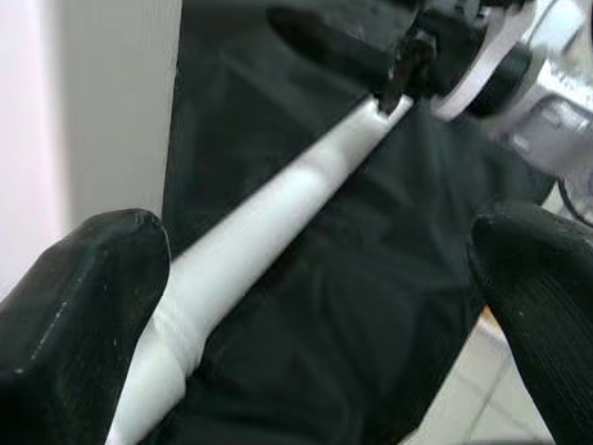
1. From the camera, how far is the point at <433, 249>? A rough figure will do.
~35cm
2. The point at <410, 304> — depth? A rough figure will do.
~32cm
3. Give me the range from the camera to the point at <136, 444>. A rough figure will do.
~21cm
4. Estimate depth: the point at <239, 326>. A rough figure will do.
~26cm
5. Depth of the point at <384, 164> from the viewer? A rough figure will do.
~39cm
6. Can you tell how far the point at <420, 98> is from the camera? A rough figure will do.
~30cm
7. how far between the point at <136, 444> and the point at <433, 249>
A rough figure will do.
~22cm
